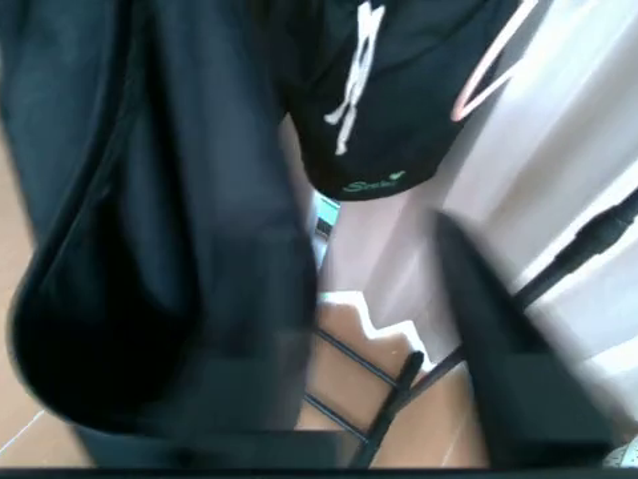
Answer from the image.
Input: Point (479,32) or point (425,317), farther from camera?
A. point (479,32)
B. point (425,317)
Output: B
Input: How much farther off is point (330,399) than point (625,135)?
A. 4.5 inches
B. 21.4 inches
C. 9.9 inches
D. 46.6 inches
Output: B
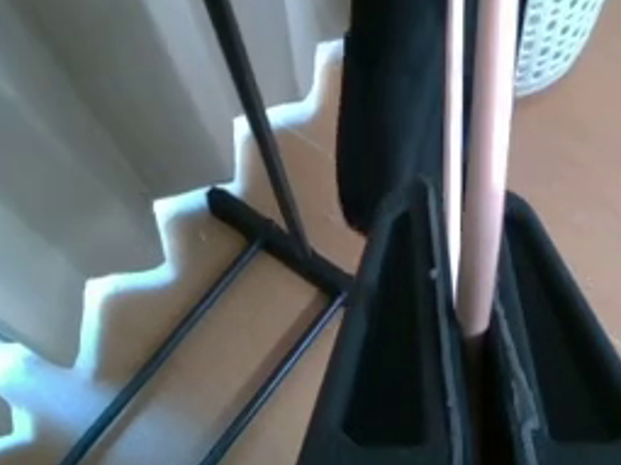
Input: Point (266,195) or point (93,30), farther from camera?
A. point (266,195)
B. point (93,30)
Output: A
